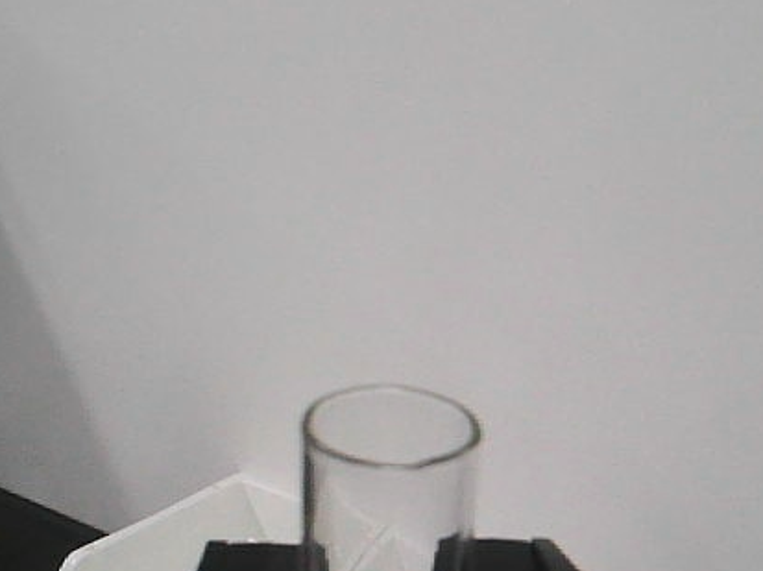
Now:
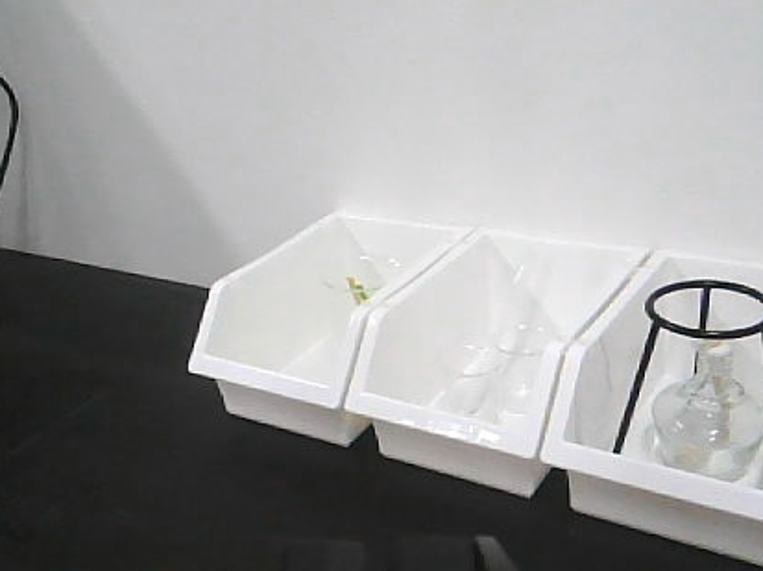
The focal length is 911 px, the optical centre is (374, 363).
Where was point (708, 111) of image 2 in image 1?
[646, 462]
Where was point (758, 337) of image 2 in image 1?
out of view
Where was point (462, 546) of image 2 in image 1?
on the gripper
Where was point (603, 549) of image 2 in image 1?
out of view
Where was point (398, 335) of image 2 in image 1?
out of view
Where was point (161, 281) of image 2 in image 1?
[37, 508]
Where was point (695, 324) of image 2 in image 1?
out of view
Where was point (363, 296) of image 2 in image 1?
out of view
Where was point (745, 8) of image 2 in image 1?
[694, 367]
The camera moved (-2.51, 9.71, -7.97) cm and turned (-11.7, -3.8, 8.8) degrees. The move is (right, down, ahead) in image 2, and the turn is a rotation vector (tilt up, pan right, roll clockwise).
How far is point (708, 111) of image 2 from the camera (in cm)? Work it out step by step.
In image 1: (646, 462)
Lens distortion: small
Corrected for the turn = (646, 462) rotated by (11.7, 3.8, -8.8) degrees = (712, 227)
Disparity in y = 227 - 111 = 116 px
Pixels from centre = 227 - 363 = -136 px
Depth = (focal length × move down - pixels from centre × move ahead) / disparity = (911 × 9.71 - (-136) × (-7.97)) / 116 = (8845.81 - 1083.92) / 116 = 7761.89 / 116 = 66.9 cm
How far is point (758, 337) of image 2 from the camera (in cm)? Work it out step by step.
In image 1: out of view, so can't triangulate
Depth by eye ≈ 59.9 cm
